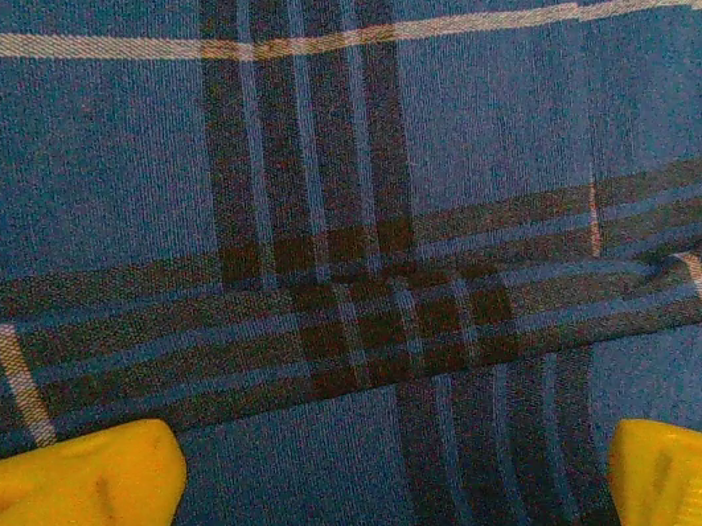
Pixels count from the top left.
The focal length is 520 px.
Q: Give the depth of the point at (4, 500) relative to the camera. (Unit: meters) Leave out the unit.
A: 0.074
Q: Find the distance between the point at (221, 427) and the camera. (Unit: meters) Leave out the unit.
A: 0.094
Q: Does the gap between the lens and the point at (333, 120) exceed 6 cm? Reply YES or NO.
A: YES
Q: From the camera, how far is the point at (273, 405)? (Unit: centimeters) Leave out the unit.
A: 9.7
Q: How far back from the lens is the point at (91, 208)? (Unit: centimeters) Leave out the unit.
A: 9.4
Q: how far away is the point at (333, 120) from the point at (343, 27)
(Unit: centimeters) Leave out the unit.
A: 2.0
